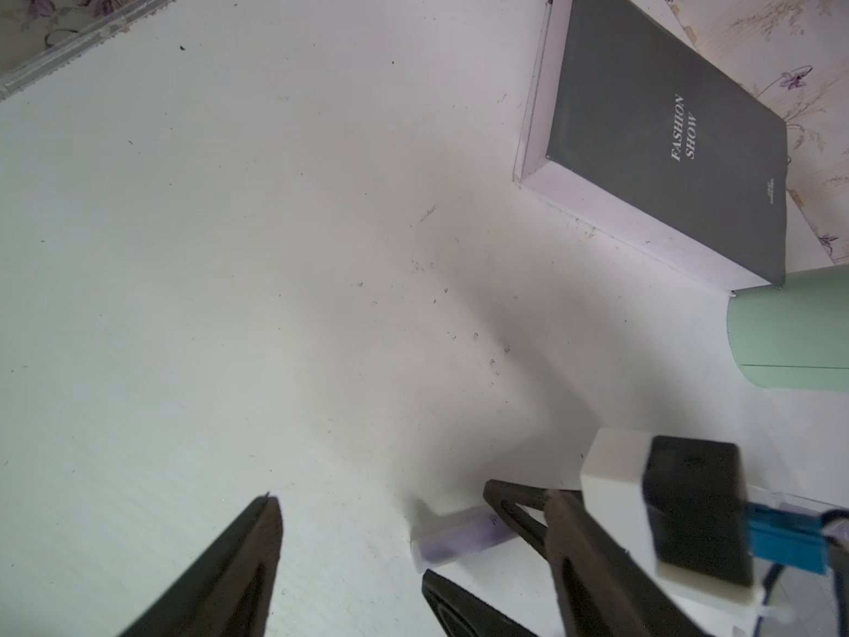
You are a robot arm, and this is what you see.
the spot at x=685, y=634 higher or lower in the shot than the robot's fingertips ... lower
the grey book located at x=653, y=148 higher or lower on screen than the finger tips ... higher
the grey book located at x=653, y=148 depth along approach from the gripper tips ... 25 cm
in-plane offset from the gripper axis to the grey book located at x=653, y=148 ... right 19 cm / up 6 cm
